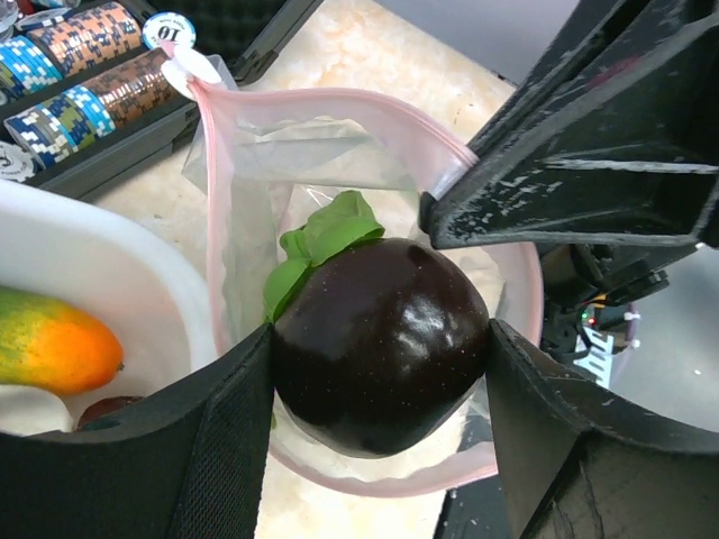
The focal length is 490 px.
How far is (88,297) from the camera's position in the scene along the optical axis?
29.1 centimetres

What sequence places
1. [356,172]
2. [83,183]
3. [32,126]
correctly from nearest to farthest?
[356,172] → [32,126] → [83,183]

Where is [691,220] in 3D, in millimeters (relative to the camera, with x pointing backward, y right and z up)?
(-134, 96, 14)

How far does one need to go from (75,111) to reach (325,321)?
30.6 centimetres

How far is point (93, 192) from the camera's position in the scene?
371 mm

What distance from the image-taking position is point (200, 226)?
404mm

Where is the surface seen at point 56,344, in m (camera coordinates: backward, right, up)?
(-0.286, -0.173, -0.043)

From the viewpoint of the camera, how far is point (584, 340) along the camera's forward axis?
47.2 cm

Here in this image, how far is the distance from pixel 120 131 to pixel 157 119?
28mm

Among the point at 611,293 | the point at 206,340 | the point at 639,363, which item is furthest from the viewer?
the point at 639,363

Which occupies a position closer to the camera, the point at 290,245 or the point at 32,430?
the point at 290,245

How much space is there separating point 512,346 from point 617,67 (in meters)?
0.07

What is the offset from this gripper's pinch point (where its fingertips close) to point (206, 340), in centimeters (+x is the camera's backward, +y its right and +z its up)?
(-7.8, -7.8, -1.3)

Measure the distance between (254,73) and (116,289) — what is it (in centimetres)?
23.5

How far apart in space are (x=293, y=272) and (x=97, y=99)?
0.955 feet

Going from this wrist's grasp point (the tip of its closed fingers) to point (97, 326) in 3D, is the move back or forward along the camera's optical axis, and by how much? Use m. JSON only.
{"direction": "forward", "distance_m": 0.157}

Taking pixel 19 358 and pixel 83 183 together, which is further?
pixel 83 183

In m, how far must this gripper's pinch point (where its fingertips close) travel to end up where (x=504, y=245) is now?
0.05

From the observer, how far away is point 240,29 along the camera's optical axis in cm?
41.3

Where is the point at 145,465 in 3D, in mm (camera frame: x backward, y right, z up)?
(-64, -28, -25)

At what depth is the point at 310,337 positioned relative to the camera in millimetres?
122

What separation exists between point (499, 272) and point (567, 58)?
66 millimetres

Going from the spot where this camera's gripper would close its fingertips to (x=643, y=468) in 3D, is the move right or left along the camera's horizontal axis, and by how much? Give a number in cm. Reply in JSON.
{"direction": "right", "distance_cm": 2.6}

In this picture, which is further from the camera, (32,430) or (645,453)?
(32,430)

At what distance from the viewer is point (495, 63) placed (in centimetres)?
62.6

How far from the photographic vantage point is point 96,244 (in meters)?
0.24

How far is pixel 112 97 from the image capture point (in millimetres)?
351
